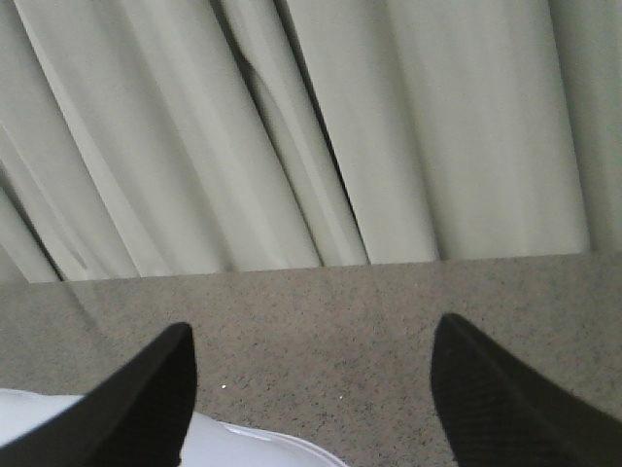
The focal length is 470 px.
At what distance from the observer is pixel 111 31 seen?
2.090 feet

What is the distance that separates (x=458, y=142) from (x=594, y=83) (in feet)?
0.465

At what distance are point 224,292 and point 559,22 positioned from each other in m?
0.541

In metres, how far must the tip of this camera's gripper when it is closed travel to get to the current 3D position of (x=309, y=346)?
0.438

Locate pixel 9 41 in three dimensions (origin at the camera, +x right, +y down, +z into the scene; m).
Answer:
(-0.439, -0.261, 0.688)

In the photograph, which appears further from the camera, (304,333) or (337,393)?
(304,333)

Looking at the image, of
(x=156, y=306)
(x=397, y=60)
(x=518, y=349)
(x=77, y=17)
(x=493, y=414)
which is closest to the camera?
(x=493, y=414)

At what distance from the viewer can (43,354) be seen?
2.386ft

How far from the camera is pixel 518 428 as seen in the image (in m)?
0.073

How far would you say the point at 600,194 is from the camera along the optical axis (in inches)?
20.43

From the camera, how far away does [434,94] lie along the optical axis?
21.09 inches

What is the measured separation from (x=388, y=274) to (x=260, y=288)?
19.2 cm

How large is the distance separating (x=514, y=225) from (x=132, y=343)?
20.80 inches

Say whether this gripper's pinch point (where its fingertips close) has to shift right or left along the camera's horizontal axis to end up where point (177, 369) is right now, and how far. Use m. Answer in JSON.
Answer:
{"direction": "left", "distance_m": 0.029}

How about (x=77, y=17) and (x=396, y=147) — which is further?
(x=77, y=17)

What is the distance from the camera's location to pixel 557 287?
50.0 centimetres

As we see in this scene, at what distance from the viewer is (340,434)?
421 mm

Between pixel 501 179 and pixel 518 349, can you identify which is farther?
pixel 501 179

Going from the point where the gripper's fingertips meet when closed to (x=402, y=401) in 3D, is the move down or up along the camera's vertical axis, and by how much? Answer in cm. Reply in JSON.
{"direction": "down", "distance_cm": 12.9}

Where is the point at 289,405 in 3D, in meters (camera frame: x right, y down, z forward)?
(-0.025, 0.179, 0.471)

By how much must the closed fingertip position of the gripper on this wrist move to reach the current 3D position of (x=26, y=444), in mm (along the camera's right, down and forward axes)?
(-42, 0, -48)

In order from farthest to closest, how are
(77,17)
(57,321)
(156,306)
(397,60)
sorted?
1. (57,321)
2. (156,306)
3. (77,17)
4. (397,60)

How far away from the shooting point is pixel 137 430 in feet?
0.261

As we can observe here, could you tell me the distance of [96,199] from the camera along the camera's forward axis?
2.685 ft

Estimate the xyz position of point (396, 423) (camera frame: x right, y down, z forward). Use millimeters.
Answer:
(70, 173, 413)

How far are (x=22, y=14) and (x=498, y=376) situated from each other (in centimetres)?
75.5

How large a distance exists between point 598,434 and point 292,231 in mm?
622
